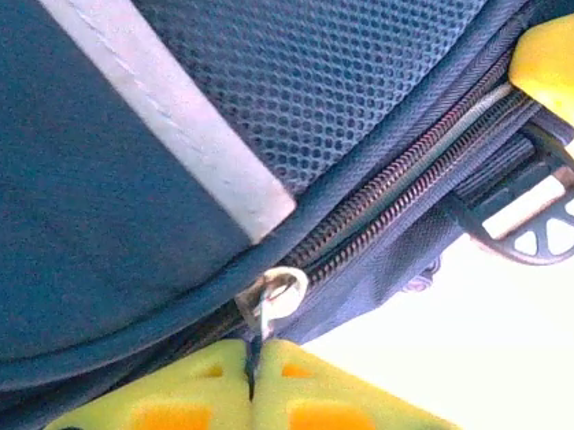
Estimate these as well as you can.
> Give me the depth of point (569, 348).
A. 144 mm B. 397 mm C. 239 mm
C
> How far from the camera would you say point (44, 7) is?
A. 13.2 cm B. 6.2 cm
B
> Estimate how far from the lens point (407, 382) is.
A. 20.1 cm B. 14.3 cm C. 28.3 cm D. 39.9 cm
A
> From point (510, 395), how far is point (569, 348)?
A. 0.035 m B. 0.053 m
A
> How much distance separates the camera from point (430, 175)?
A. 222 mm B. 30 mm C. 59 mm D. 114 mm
D
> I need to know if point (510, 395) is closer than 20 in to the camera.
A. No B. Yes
B
